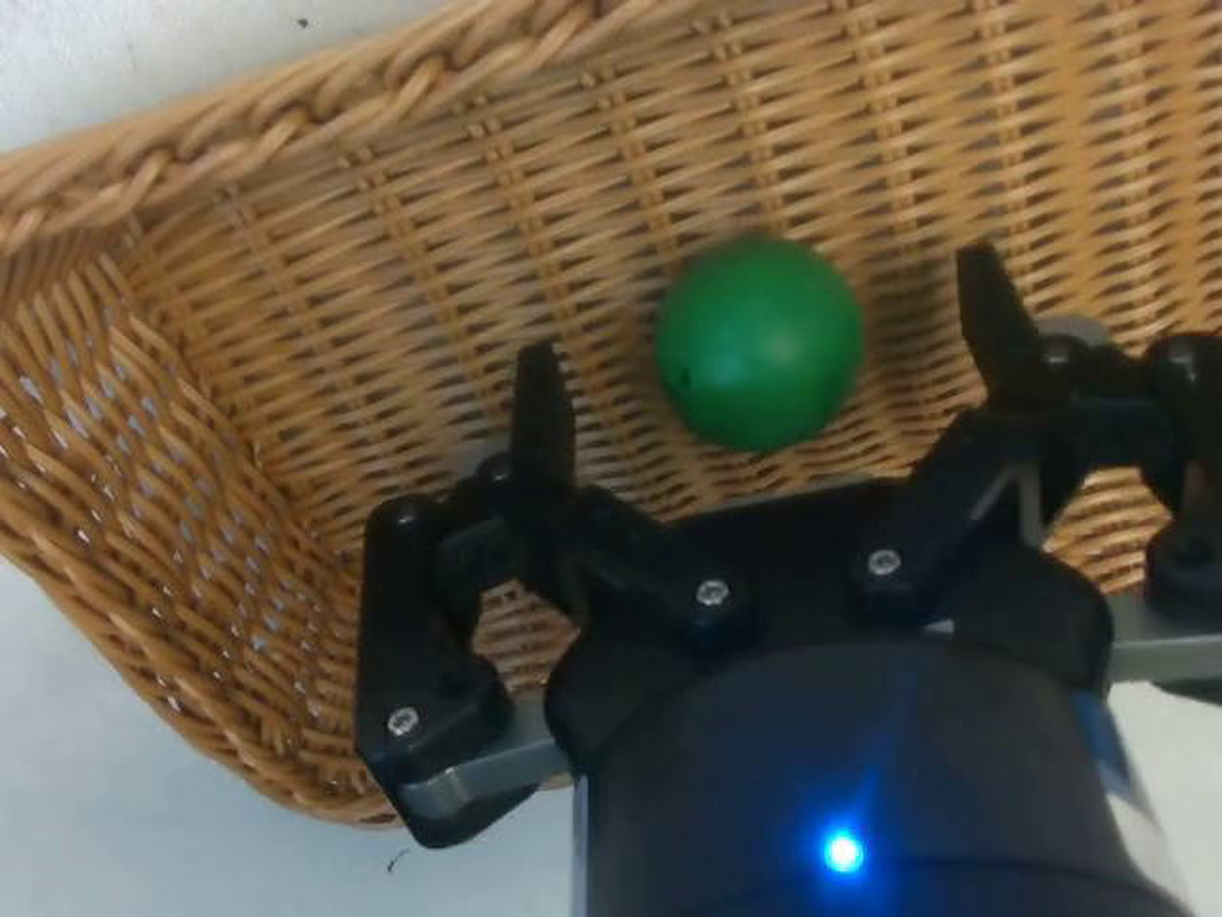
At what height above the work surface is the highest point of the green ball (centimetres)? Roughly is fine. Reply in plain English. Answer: Measured up from the work surface, the highest point of the green ball is at 4 cm.
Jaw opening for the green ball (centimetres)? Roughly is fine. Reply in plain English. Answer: To fit around the green ball, the fingers should spread 4 cm.
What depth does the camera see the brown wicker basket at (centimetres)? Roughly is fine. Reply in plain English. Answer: The picture puts the brown wicker basket at a depth of 26 cm.
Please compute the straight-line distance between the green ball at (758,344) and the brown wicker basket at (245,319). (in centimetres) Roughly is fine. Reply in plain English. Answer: The Euclidean distance from the green ball at (758,344) to the brown wicker basket at (245,319) measures 12 cm.
